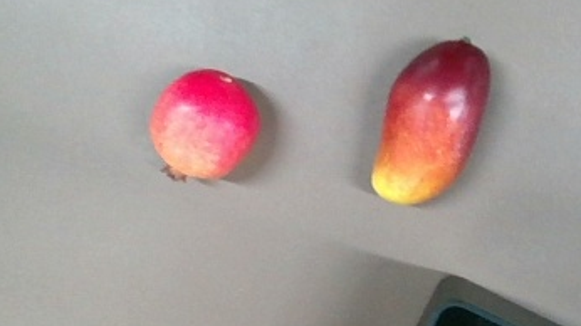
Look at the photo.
Q1. Quick check: width of the pinkish-red round fruit at pixel (x=205, y=116)?
Options: 0.08 m | 0.15 m
A1. 0.08 m

Q2. Give me the range from the camera to the pinkish-red round fruit at pixel (x=205, y=116).
Options: 0.12 m | 0.86 m | 0.45 m | 0.23 m
A2. 0.45 m

